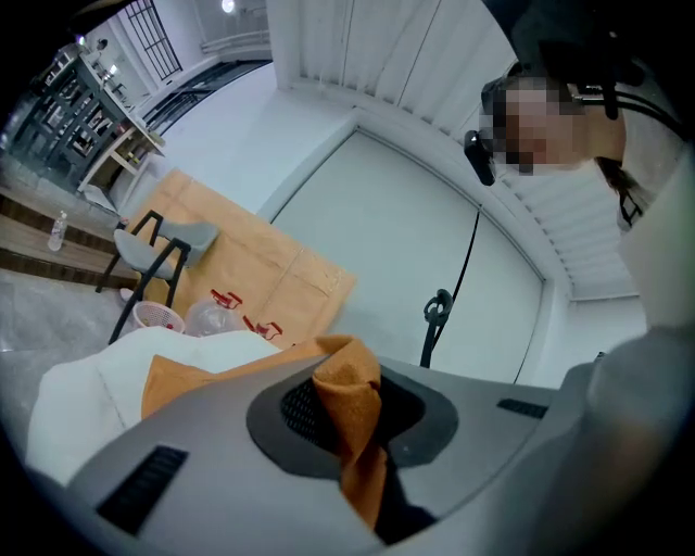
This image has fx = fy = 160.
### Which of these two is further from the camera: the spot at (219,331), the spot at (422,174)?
the spot at (422,174)

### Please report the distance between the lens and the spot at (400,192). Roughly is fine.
146 centimeters

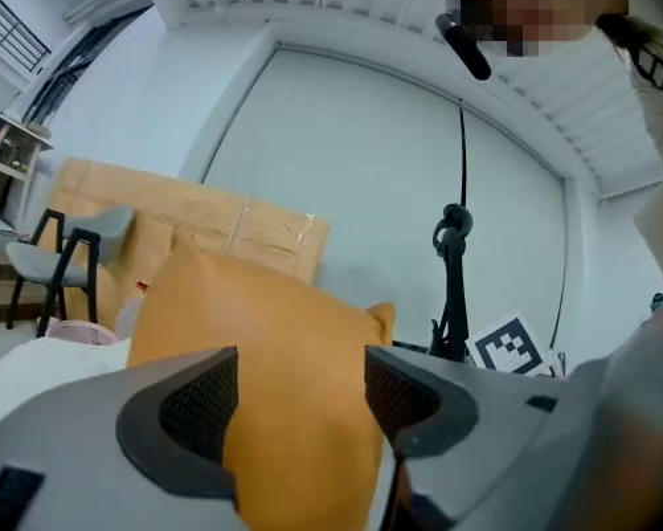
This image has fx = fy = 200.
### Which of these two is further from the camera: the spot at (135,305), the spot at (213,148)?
the spot at (213,148)

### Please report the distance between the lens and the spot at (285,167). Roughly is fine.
111 centimeters

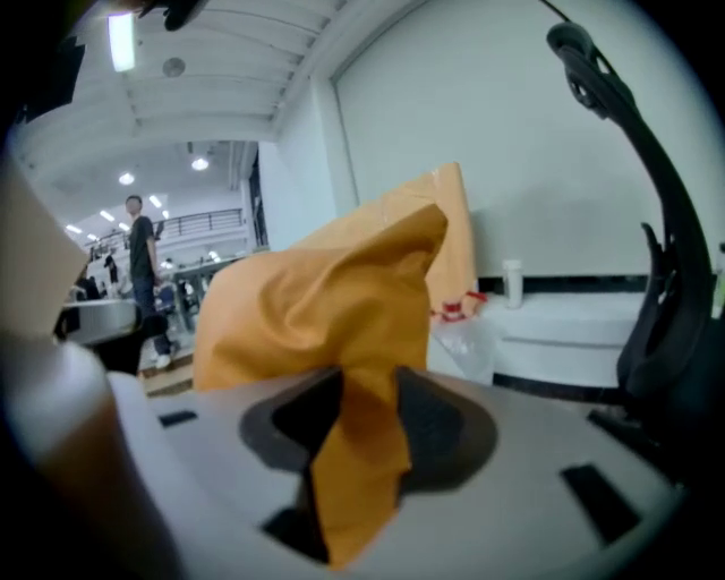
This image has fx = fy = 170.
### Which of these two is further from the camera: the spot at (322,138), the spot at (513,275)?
the spot at (322,138)

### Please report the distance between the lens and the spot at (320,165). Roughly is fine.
120 centimeters

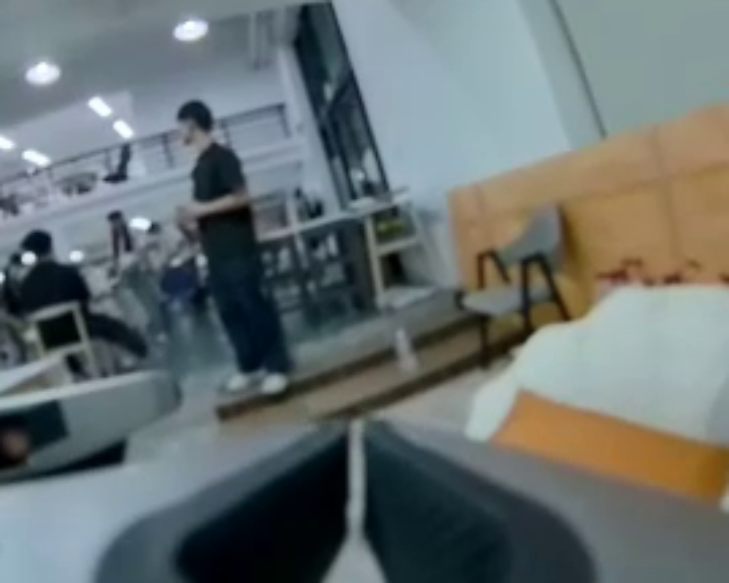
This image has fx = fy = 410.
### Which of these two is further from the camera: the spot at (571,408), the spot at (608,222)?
the spot at (608,222)

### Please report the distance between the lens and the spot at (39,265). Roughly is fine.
235 centimeters

